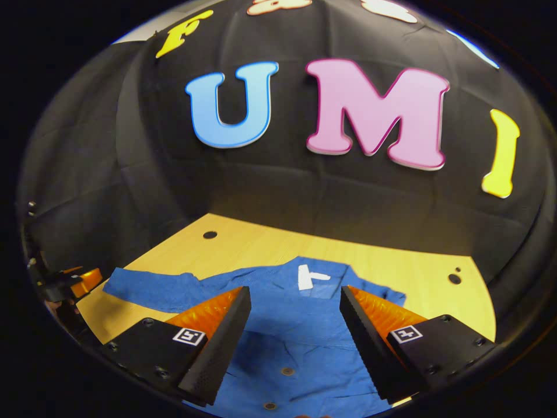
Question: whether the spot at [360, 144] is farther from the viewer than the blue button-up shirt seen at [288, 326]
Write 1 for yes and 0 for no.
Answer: 1

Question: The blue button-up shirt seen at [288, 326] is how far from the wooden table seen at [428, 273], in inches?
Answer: approx 18.0 inches

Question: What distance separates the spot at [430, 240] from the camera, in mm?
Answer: 456 millimetres or so.

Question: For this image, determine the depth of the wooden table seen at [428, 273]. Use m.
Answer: The wooden table seen at [428, 273] sits about 0.394 metres away.

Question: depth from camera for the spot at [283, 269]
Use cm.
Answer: Somewhere near 45.9 centimetres.

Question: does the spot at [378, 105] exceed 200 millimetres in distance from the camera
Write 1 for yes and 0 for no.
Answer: 1

